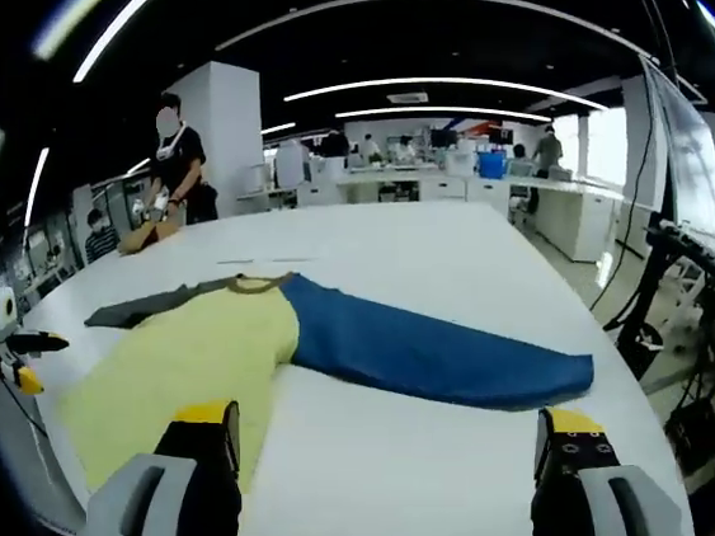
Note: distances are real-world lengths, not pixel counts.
| est. distance point x=318, y=452 to point x=314, y=247 | 49.9 centimeters |
| point x=314, y=247 depth estimate | 62.0 centimeters |
| measured distance point x=584, y=278 to point x=384, y=215 | 210.8 centimeters |
| closer to camera (point x=536, y=310 vs point x=417, y=107) | point x=536, y=310 |
